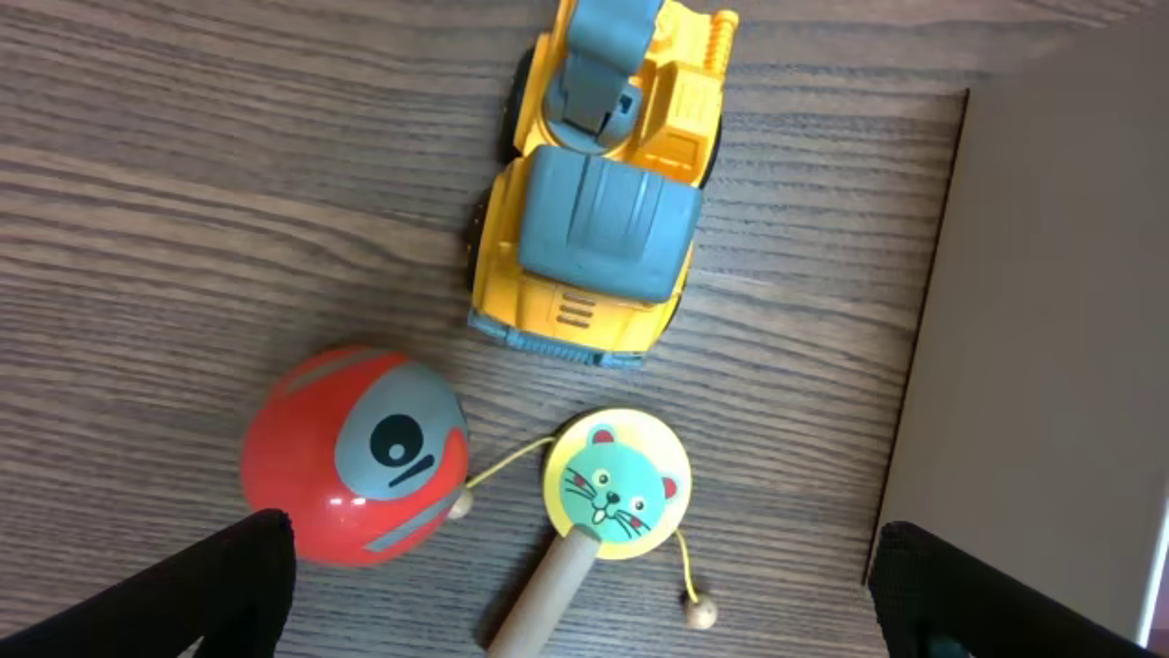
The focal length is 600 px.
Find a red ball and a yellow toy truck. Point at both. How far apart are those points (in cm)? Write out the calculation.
Red ball: at (355, 445), depth ≈ 14.0 cm
Yellow toy truck: at (587, 216), depth ≈ 13.4 cm
Gap across the image ≈ 7.6 cm
Depth gap = 14.0 - 13.4 = 0.6 cm
Total distance = sqrt(gap across the image^2 + depth gap^2) = sqrt(7.6^2 + 0.6^2) = 7.6 cm
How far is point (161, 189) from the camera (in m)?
0.184
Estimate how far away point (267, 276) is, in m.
0.189
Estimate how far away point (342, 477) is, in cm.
13.8
